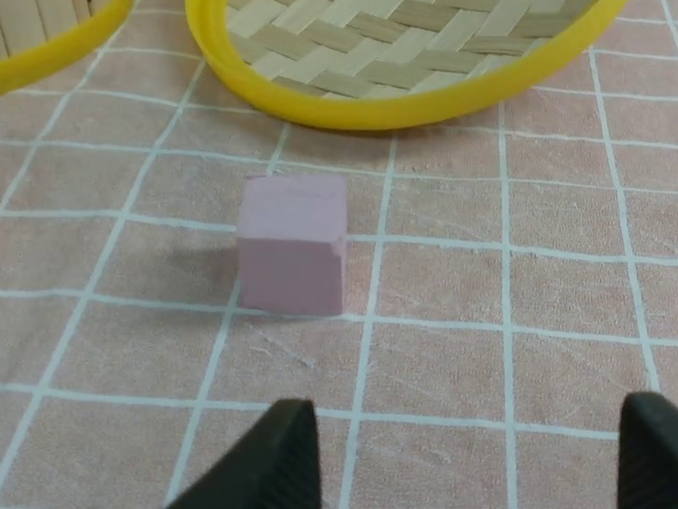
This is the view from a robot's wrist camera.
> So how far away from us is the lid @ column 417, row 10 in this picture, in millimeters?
408 millimeters
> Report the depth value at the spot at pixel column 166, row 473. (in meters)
0.247 meters
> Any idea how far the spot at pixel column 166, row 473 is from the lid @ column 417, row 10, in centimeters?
26.0 centimeters
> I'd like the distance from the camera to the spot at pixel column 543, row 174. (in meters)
0.344 meters
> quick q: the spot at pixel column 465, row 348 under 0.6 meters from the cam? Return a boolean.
True
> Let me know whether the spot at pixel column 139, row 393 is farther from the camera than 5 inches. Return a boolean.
True
